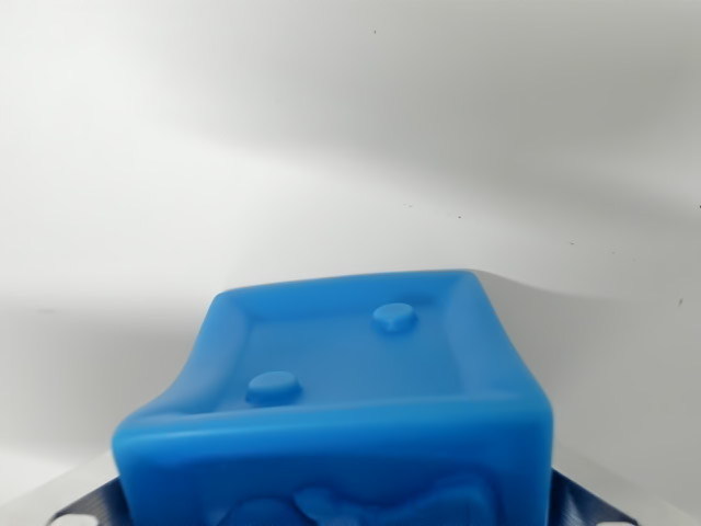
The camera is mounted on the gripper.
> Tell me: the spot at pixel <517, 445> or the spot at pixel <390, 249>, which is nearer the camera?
spot at pixel <517, 445>
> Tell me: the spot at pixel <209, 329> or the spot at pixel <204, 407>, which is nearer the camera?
spot at pixel <204, 407>
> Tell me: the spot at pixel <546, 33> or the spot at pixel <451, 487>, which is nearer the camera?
spot at pixel <451, 487>
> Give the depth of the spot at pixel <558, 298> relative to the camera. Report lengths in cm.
11.5
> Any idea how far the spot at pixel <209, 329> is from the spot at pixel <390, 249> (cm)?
3.8
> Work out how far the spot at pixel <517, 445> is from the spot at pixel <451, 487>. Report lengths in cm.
1.1
